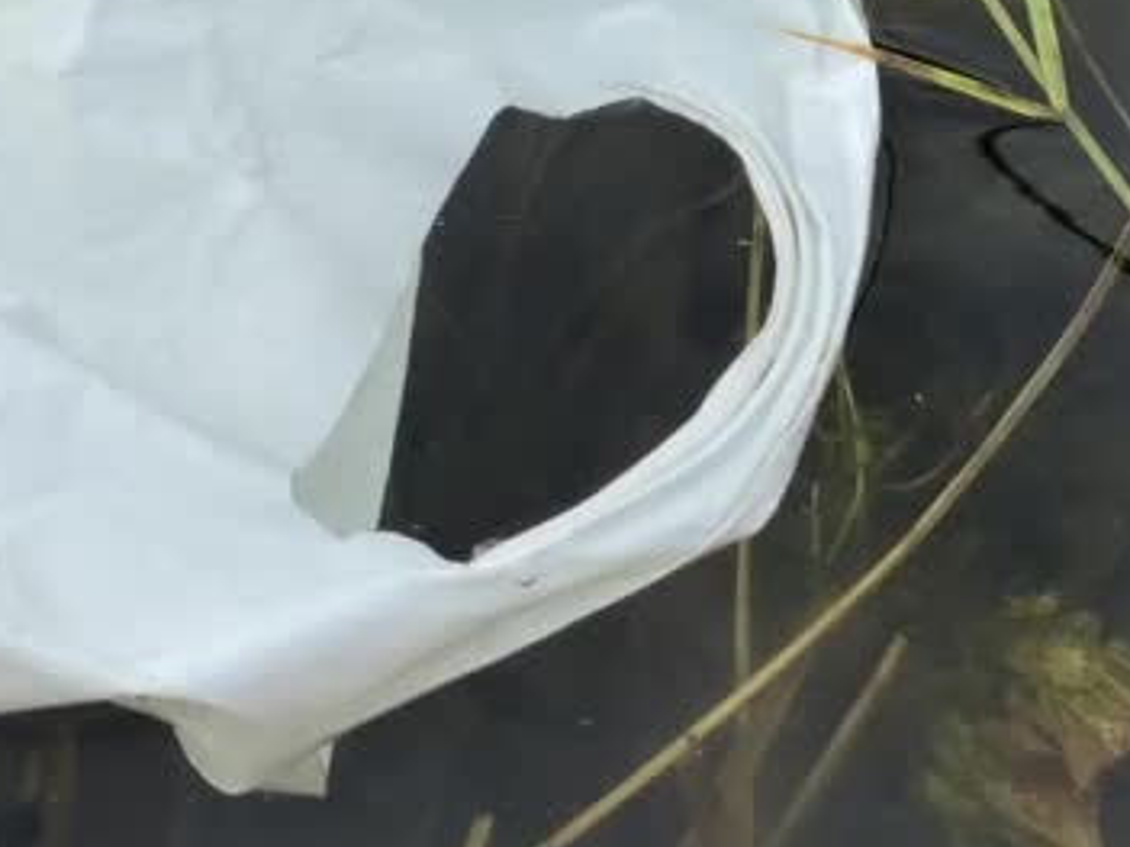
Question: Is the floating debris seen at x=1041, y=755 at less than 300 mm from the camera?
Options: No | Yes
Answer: No

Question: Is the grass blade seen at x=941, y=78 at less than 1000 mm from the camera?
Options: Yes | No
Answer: Yes

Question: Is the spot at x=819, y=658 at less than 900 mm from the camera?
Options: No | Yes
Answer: Yes

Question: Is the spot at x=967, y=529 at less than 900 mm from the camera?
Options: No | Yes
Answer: Yes

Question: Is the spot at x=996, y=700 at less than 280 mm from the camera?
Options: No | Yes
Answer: No

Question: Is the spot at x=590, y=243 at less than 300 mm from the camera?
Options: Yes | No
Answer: No

